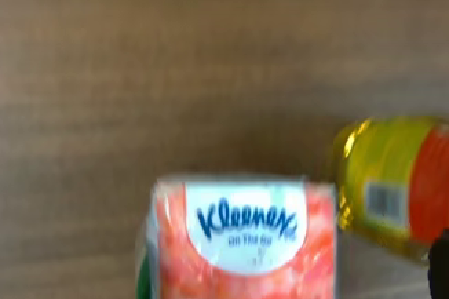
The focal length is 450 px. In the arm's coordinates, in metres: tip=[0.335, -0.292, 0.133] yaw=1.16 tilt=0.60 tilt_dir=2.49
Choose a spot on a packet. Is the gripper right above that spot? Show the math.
Packet: pixel (243, 237)
Going straight down, the gripper lands at: (181, 234)
Gap right in the image ≈ 0.018 m
Gap up in the image ≈ -0.002 m
Image right, in the arm's axes = (cos(yaw), sin(yaw)) = (cos(1.16), sin(1.16)) = (0.399, 0.917)
Image up, in the arm's axes = (-sin(yaw), cos(yaw)) = (-0.917, 0.399)
Move = gap right × image right + gap up × image up = 0.018 × (0.399, 0.917) + (-0.002) × (-0.917, 0.399) = (0.009, 0.016) m
New position = tip + move = (0.335, -0.292) + (0.009, 0.016) = (0.344, -0.276) m
Length of the move = √(0.009² + 0.016²) = 0.018 m
Lined up (within 0.02 m)? 0.018 < 0.02, so yes
